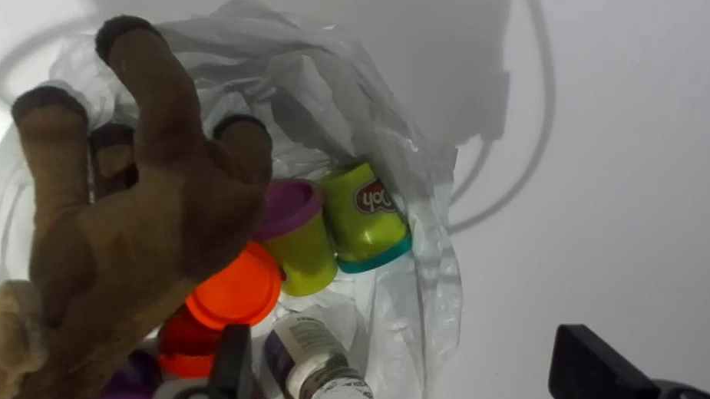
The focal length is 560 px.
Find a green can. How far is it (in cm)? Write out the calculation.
Pixel: (364, 216)
Edges: (353, 167), (378, 267)
Size in pixels = √((378 − 353)² + (267 − 167)²) = 103 px
True size ≈ 5.8 cm
Depth = focal length × true size ÷ size in pixels = 560 × 5.8 ÷ 103 = 31.5 cm
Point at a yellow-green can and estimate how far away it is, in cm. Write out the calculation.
Pixel: (306, 258)
Edges: (279, 179), (305, 295)
Size in pixels = √((305 − 279)² + (295 − 179)²) = 119 px
True size ≈ 6.8 cm
Depth = focal length × true size ÷ size in pixels = 560 × 6.8 ÷ 119 = 32.0 cm
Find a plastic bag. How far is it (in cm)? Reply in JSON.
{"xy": [435, 293], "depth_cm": 32.1}
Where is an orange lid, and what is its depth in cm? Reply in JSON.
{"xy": [235, 286], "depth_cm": 29.1}
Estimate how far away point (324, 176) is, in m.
0.33
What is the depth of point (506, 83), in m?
0.37
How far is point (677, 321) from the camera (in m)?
0.50
